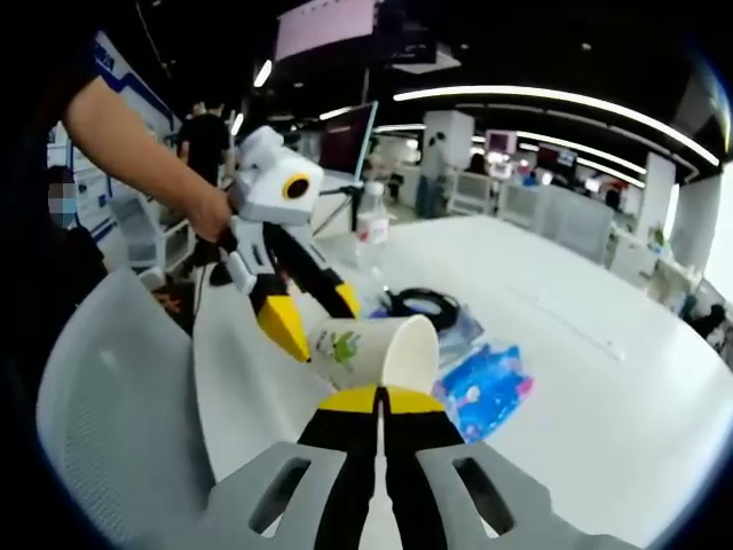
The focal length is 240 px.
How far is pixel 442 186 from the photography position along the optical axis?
3.392m

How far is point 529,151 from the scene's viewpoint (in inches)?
160.05

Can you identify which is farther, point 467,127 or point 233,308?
point 467,127

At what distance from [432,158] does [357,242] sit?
3.451 m

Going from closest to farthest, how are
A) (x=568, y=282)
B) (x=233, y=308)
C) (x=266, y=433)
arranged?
(x=266, y=433)
(x=233, y=308)
(x=568, y=282)

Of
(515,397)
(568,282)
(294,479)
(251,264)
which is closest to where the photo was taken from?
(294,479)

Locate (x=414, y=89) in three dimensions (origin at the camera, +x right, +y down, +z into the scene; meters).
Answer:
(0.782, -4.051, 4.010)

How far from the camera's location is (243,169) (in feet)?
0.570

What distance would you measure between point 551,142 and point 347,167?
5.722 m

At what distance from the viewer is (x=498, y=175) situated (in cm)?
294.7

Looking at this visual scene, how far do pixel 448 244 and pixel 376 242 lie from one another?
29.4cm

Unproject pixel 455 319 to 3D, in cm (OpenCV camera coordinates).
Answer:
(11.7, 6.0, 34.9)

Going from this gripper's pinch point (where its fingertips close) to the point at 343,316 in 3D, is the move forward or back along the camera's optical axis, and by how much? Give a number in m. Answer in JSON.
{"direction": "forward", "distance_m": 0.085}

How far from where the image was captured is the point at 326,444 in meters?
0.061

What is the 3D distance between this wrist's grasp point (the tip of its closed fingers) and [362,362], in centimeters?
2.4

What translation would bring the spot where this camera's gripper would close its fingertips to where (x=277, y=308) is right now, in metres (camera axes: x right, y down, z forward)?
(-0.077, -0.036, 0.022)

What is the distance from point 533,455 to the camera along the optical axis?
16.5 centimetres

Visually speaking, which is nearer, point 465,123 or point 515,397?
point 515,397

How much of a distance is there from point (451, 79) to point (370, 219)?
480.1 centimetres

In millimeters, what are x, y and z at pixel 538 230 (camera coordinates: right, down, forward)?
(834, -248, 1040)

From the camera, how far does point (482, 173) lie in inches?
102.68

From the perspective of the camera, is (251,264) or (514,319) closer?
(251,264)

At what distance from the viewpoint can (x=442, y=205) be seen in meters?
3.495

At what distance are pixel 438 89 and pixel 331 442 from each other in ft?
17.862

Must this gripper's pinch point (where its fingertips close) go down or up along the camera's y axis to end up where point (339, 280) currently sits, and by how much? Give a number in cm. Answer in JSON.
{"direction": "up", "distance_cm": 5.4}

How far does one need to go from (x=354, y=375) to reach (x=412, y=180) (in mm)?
4310

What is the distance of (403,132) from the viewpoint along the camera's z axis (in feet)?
16.331
